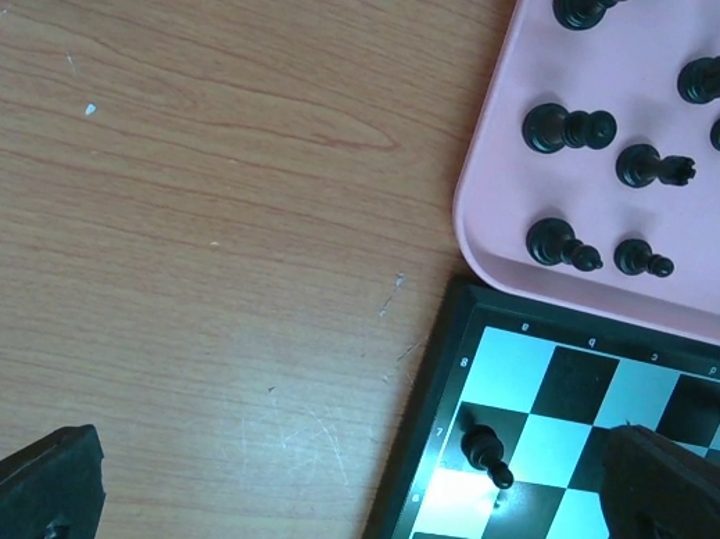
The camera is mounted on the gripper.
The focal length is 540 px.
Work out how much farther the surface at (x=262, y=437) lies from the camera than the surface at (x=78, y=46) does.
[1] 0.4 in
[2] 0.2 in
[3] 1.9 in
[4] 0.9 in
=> 3
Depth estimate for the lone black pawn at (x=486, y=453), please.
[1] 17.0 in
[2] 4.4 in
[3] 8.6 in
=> 3
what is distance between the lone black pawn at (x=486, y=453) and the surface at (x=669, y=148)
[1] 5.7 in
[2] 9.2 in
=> 1
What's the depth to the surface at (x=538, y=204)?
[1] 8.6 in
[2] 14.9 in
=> 1
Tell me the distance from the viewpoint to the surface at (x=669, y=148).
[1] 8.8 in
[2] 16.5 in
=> 1
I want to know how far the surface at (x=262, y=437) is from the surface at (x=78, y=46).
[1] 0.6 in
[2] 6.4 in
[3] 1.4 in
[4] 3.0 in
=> 2
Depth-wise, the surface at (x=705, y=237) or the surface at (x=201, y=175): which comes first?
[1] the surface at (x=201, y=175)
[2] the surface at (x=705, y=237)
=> 1
